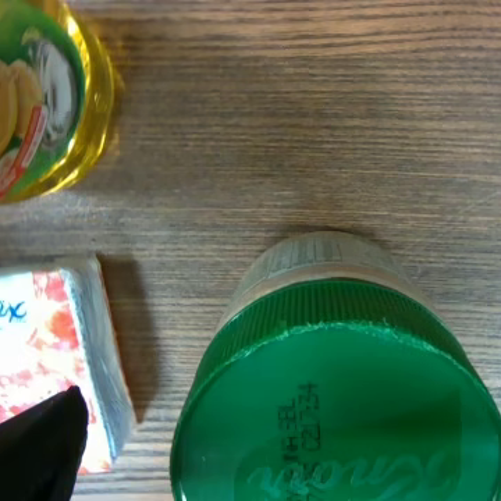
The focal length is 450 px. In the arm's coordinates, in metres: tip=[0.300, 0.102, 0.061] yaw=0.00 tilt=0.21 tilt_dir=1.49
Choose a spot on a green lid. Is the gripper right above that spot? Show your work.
Green lid: pixel (341, 411)
Spot straight below the gripper: (303, 415)
Error right in the picture ≈ 0.007 m
Error up in the picture ≈ 0.007 m
Picture right, in the arm's axes = (cos(yaw), sin(yaw)) = (cos(0.00), sin(0.00)) = (1.000, 0.000)
Picture up, in the arm's axes = (-sin(yaw), cos(yaw)) = (0.000, 1.000)
Move = error right × picture right + error up × picture up = 0.007 × (1.000, 0.000) + 0.007 × (0.000, 1.000) = (0.007, 0.007) m
New position = tip + move = (0.300, 0.102) + (0.007, 0.007) = (0.307, 0.109) m
Length of the move = √(0.007² + 0.007²) = 0.010 m
Lined up (within 0.02 m)? 0.010 < 0.02, so yes
